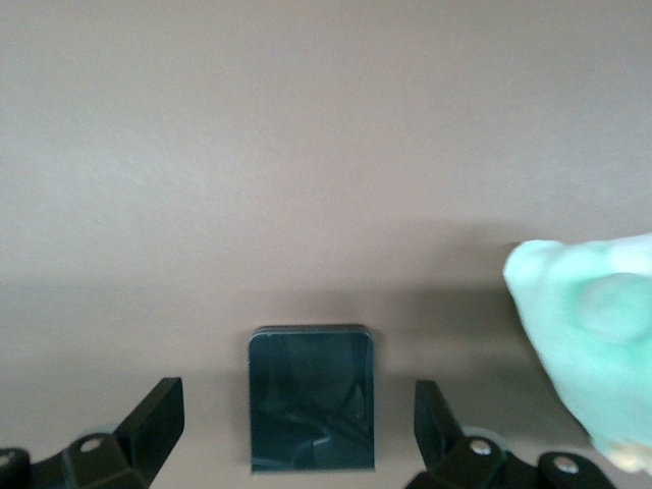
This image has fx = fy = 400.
* **pixel of the green plush toy:** <592, 336>
* **black phone (x, y):** <311, 397>
